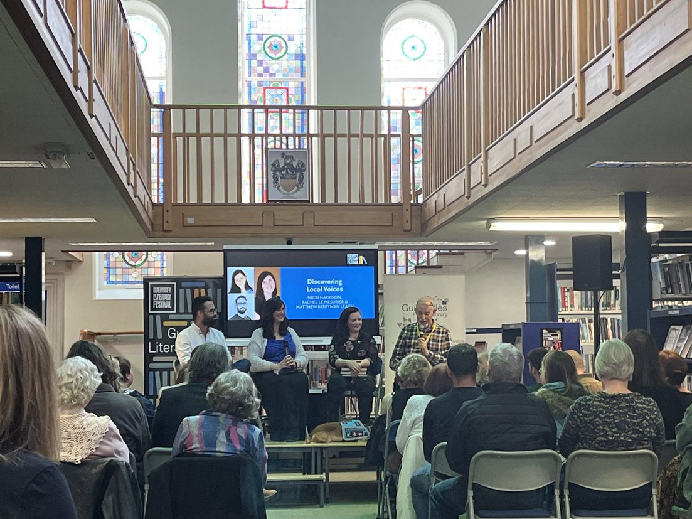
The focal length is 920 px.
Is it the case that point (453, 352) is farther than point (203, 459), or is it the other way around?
point (453, 352)

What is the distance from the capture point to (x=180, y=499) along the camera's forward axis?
3711mm

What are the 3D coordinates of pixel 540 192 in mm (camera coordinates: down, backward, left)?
(-504, -7006, -1474)

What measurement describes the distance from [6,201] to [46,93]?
3687 millimetres

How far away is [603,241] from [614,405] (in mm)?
3864

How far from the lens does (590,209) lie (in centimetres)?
820

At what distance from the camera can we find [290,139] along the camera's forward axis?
1350 centimetres

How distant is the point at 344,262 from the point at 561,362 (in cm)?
424

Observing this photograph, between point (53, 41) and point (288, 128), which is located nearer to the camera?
point (53, 41)

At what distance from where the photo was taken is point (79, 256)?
12.8 m

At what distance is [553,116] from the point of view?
17.3 feet

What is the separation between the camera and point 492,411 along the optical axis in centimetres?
423

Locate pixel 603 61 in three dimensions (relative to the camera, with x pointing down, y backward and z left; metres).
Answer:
(-0.96, -4.49, -1.25)

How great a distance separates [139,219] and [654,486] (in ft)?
17.5

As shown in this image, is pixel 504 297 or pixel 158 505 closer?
pixel 158 505

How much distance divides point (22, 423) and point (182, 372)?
173 inches

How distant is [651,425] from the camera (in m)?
4.32

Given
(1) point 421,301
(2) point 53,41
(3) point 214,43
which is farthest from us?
(3) point 214,43

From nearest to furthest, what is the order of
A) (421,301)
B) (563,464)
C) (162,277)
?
(563,464) < (421,301) < (162,277)

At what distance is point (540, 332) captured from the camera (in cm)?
872

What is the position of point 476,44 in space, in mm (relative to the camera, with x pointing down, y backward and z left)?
(-1665, -7149, -1009)

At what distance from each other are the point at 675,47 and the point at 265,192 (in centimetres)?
692

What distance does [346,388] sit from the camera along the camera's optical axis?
7764 mm
